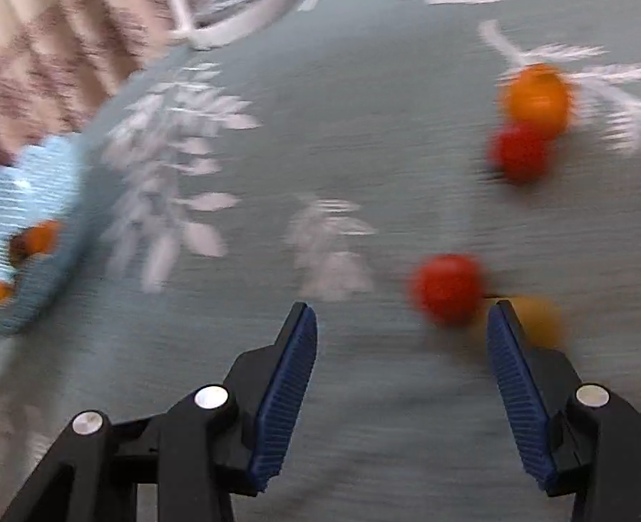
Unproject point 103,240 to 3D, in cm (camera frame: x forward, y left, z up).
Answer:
(30.5, 16.6, 1.0)

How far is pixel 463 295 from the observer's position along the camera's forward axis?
148mm

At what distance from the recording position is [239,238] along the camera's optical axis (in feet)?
0.796

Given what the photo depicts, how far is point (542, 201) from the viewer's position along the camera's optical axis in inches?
6.87

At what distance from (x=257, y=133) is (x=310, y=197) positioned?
0.319ft

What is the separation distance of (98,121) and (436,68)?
41.0 cm

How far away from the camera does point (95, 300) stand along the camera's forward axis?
0.263 metres

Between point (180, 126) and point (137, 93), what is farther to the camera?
point (137, 93)

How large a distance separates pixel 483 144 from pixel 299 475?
0.178m

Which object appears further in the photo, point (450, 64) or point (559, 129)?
point (450, 64)

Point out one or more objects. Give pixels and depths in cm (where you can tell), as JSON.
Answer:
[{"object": "basket", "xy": [14, 193]}, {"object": "small yellow fruit", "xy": [542, 318], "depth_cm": 12.8}, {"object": "orange", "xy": [538, 101], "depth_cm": 17.9}, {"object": "red fruit", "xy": [447, 290], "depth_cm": 15.0}]

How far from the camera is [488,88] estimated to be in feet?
0.770

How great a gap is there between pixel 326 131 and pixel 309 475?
205 millimetres

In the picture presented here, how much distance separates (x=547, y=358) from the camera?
86 millimetres

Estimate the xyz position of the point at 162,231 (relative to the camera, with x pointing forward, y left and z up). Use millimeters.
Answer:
(278, 105, 16)

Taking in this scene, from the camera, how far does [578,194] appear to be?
6.58 inches

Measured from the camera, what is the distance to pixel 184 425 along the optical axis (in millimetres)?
75
